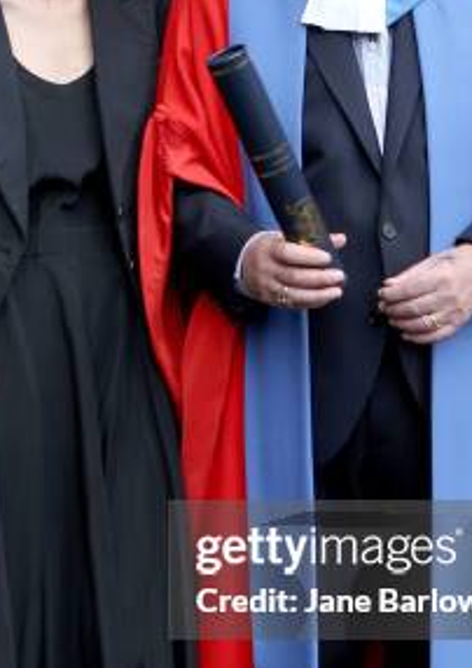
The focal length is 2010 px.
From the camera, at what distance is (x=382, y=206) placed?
3.01 metres

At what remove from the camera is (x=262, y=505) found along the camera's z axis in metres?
3.15

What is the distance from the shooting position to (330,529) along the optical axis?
10.3 feet

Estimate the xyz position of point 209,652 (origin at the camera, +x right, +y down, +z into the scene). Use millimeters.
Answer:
(-43, 510, 3218)

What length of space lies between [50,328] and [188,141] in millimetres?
359

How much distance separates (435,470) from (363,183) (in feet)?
1.48

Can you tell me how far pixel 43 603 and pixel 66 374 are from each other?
360mm

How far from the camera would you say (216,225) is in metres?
3.06

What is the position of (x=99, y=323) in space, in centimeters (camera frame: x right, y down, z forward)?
(-21, -2, 315)

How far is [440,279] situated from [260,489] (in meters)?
0.47

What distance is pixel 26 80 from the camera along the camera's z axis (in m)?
3.07

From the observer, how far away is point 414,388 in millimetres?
3072

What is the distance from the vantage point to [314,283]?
9.46ft

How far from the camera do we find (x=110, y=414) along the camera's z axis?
318 cm

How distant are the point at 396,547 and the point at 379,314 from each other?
377mm

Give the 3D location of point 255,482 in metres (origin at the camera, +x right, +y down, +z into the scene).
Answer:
(0.03, 0.23, 3.15)

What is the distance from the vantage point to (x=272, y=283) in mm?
2929

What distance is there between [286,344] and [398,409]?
200 mm
